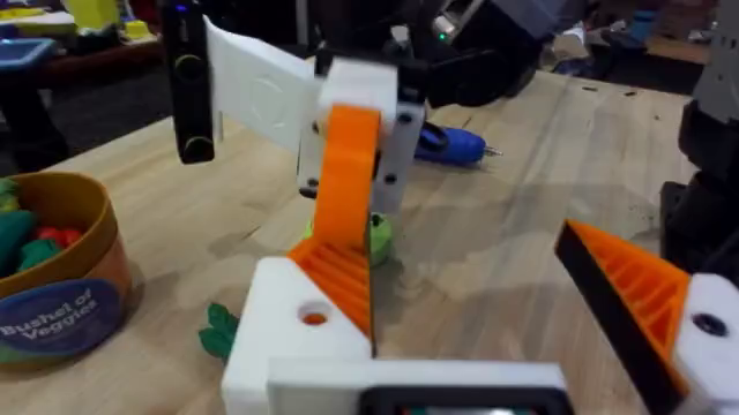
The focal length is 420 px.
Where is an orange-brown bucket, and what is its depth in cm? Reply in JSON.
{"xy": [62, 299], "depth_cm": 28.4}
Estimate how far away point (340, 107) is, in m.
0.176
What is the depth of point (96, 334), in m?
0.322
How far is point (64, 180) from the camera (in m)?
0.355
